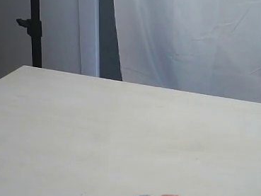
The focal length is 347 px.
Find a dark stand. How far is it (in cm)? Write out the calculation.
Position in the image: (35, 23)
Edges: (17, 21), (40, 20)
Size in the image = sqrt((40 - 17)^2 + (21 - 20)^2) = 23 px
Actual size: about 5.7 cm
Distance = focal length * actual size / size in the image = 347 * 5.7 / 23 = 86.0 cm
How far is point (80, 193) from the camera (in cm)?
41.1
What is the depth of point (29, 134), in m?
0.514
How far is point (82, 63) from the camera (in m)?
1.076
